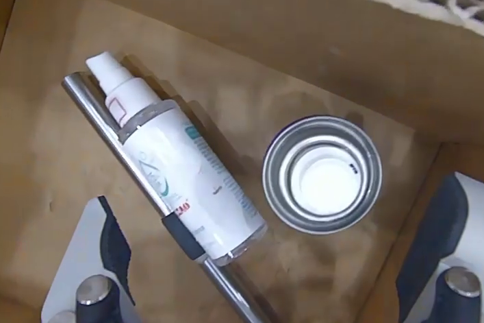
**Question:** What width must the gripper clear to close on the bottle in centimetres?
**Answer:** 4 cm

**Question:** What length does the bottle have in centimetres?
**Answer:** 14 cm

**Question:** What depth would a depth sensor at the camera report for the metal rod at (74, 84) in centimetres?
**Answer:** 20 cm

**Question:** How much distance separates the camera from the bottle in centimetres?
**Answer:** 18 cm

